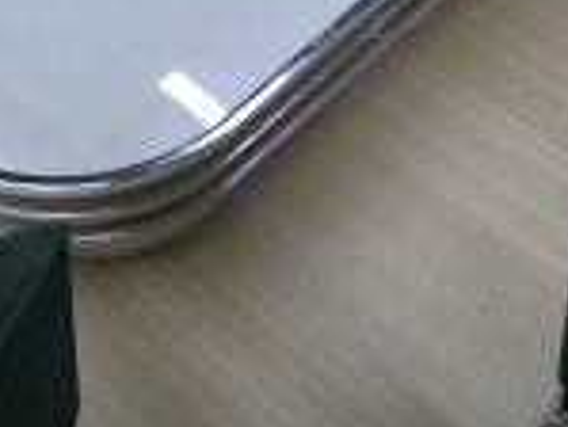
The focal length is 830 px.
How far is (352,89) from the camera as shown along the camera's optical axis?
155 mm

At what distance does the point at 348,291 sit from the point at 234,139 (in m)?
0.032

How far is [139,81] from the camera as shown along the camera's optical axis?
15.2 cm

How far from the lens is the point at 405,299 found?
134 millimetres

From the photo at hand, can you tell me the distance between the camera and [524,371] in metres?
0.128

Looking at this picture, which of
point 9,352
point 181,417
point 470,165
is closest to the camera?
point 9,352

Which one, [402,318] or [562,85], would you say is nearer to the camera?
[402,318]

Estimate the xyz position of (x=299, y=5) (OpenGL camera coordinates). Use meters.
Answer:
(0.003, 0.040, -0.162)

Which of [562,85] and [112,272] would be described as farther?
[562,85]

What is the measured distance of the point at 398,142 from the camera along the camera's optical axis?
0.490ft

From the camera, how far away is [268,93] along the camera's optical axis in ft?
0.395

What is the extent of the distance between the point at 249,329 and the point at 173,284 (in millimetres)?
15

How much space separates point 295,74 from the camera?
4.79 inches

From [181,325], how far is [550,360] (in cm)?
5.8

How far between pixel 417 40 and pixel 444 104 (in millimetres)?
16

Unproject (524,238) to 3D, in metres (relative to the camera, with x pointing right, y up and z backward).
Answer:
(0.040, -0.004, -0.140)

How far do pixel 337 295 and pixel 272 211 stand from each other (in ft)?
0.062

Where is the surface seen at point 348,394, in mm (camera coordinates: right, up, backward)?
(10, -27, -125)

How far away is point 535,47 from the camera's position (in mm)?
162

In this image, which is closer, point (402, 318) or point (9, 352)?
point (9, 352)

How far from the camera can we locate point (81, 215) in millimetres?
118

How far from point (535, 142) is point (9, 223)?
9.2 centimetres

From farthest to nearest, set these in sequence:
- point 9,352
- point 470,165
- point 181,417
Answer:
point 470,165 → point 181,417 → point 9,352
